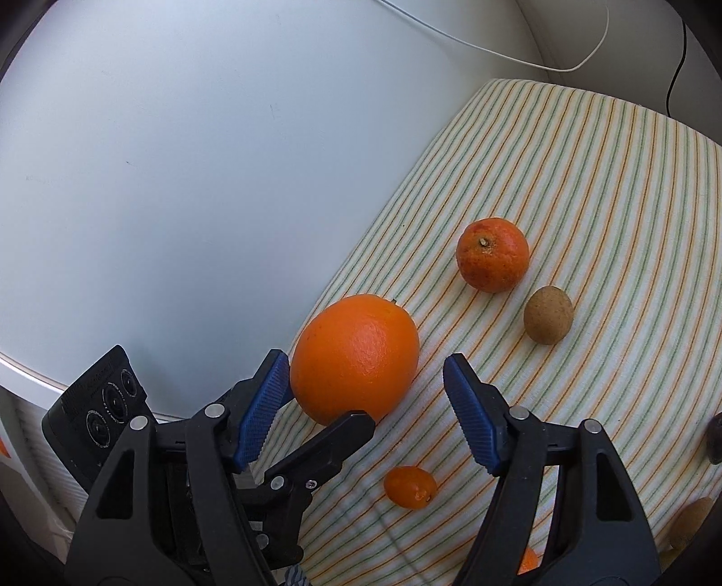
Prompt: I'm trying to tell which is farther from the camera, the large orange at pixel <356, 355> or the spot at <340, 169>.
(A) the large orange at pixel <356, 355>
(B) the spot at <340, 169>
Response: (B) the spot at <340, 169>

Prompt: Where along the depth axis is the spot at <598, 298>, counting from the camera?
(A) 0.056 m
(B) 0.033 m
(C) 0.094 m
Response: (C) 0.094 m

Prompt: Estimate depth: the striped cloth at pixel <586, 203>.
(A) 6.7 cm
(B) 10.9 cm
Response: (B) 10.9 cm

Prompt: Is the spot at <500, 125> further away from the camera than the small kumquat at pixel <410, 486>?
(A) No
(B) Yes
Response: (B) Yes

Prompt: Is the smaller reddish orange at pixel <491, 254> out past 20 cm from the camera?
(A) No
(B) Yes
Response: (A) No

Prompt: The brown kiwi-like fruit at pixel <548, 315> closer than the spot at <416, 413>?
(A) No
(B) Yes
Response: (B) Yes

